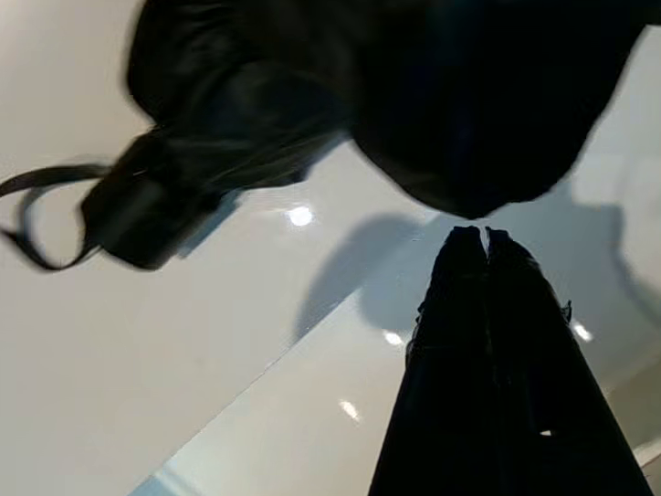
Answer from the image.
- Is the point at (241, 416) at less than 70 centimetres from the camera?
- Yes.
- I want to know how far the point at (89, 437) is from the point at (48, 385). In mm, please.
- 32 millimetres.
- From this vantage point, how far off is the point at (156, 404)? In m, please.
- 0.297 metres.
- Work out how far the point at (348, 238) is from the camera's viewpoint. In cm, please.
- 25.4 centimetres.
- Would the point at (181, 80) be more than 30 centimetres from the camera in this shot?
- No.
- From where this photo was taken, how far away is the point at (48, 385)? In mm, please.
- 308 millimetres.
